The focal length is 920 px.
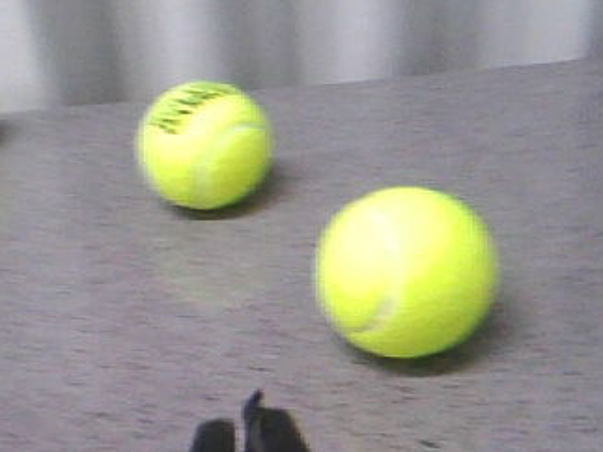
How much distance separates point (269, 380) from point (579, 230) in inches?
7.06

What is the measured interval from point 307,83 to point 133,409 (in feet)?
1.22

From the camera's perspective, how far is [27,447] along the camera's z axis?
338mm

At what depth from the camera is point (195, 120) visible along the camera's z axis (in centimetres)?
46.2

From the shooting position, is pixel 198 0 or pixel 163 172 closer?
pixel 163 172

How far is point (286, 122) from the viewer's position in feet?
1.97

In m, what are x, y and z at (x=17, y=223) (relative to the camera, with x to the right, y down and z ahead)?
(-0.157, -0.002, 0.500)

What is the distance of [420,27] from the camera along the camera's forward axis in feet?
2.14

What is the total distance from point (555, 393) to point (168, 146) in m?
0.22

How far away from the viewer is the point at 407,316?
1.114ft

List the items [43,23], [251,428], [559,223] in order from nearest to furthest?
[251,428] → [559,223] → [43,23]

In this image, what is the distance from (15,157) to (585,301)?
1.182 ft

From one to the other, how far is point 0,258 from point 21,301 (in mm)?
48

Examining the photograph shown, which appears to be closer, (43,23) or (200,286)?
(200,286)

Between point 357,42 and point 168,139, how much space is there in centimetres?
23.4

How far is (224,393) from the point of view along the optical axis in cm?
35.9

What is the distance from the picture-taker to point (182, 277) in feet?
1.44

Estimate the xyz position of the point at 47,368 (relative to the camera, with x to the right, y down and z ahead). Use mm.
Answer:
(-107, 60, 381)

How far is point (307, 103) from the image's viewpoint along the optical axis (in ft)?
2.06

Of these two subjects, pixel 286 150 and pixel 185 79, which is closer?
pixel 286 150

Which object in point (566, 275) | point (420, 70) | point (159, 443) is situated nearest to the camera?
point (159, 443)

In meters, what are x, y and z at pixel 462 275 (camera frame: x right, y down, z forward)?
(0.059, 0.018, 0.344)

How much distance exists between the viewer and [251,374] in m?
0.37
